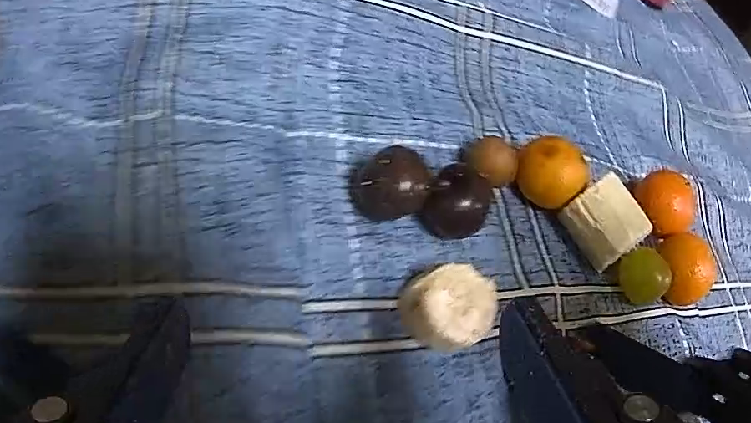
Query: If the photo is trimmed a little at a time from the bottom, which of the pale round slice @ (447, 306) or the dark purple round fruit @ (456, 204) gets cut off first?
A) the dark purple round fruit
B) the pale round slice
Result: B)
Query: Which side of the orange @ (554, 170) do I nudge, right or left, so it ends up closer to the middle of the image?
A) left
B) right
Result: B)
Query: Would turning the camera to the left make the orange @ (554, 170) drift toward the edge of the frame?
A) no
B) yes
Result: B)
Query: Which of the pale round slice @ (447, 306) or the dark purple round fruit @ (456, 204) leaves more empty space between itself and the top of the image?
A) the pale round slice
B) the dark purple round fruit
Result: A)
